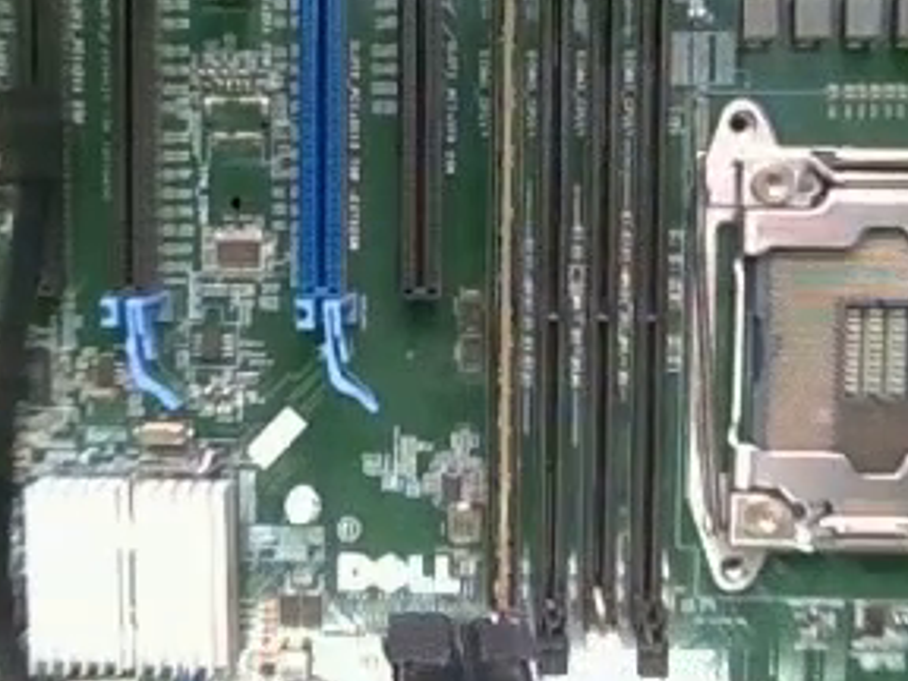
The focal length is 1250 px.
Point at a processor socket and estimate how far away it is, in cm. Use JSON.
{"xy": [878, 332], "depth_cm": 25.9}
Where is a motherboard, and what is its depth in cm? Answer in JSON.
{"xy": [695, 174], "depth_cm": 26.0}
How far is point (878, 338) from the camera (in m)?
0.259
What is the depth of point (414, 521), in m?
0.270
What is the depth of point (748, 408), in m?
0.262
